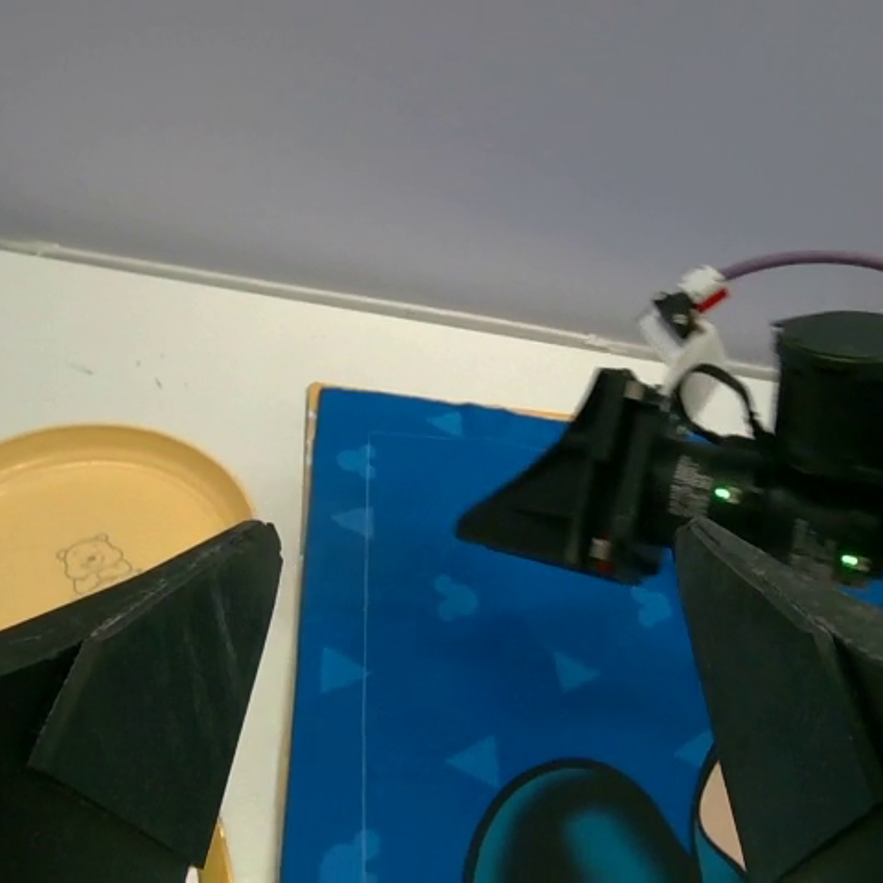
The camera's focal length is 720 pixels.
Operator: How far do I need to slide sideways to line up with the plate @ (61, 514)?
[1] 27.6 cm left
[2] 27.6 cm right
Robot: [1] 27.6 cm left
Operator: From the camera, how far is the plate @ (61, 514)?
[1] 96.3 cm
[2] 45.4 cm
[3] 203.9 cm
Robot: [2] 45.4 cm
